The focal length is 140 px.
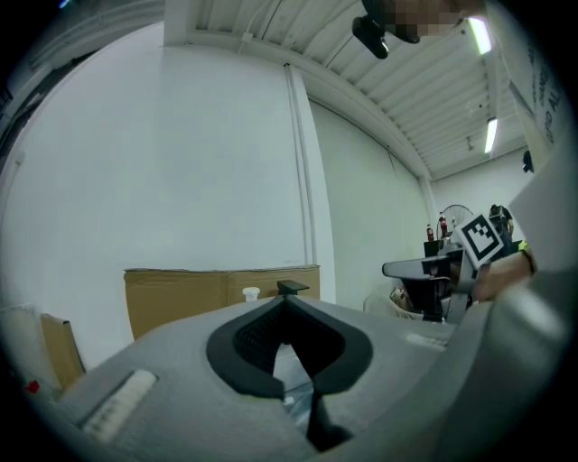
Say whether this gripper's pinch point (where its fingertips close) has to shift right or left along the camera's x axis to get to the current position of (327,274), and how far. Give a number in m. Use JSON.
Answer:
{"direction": "right", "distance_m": 0.146}

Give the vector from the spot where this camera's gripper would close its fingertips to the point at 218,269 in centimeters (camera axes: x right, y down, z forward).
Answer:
(-21.2, 6.3, 25.7)

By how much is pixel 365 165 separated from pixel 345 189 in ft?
1.908

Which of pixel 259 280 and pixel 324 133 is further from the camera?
pixel 324 133

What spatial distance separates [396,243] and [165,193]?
6.250 feet

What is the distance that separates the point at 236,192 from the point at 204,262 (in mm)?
246

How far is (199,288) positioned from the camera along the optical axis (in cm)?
30.9

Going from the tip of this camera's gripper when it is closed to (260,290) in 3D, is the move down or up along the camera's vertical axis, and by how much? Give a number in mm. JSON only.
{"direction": "down", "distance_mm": 123}

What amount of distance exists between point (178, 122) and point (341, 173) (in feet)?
3.682

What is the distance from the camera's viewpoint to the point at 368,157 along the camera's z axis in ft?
4.470

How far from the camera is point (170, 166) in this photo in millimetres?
352

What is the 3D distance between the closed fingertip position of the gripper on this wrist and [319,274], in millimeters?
391

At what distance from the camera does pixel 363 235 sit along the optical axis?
3.417 ft

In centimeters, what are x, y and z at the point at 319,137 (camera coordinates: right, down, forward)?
(27.0, -79.0, 101.9)

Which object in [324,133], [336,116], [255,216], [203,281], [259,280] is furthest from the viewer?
[336,116]

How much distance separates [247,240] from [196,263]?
0.167m

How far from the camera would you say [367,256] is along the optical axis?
40.31 inches

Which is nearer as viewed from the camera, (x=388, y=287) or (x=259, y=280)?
(x=259, y=280)

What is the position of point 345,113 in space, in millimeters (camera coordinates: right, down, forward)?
(696, -1408, 1270)

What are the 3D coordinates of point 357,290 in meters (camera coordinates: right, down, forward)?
(0.529, 0.459, 0.922)

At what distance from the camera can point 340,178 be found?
102.7 cm

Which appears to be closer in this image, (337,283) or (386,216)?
(337,283)

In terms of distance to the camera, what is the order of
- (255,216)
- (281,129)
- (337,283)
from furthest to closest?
1. (337,283)
2. (281,129)
3. (255,216)

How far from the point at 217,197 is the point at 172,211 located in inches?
5.86

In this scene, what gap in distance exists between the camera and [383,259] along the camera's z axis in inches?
44.89

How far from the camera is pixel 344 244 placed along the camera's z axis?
0.919 metres

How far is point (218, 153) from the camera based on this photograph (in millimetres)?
435
